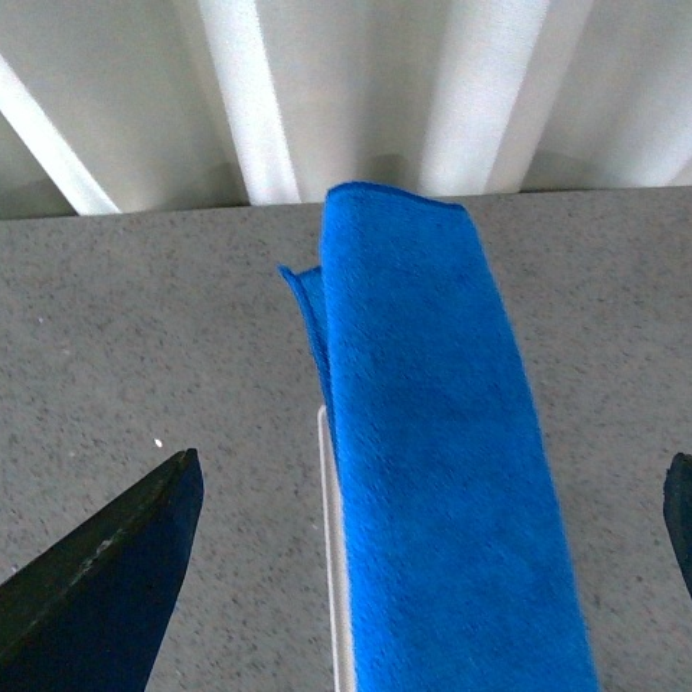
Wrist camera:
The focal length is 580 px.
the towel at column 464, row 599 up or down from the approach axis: Down.
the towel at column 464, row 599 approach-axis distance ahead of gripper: 5.4 centimeters.
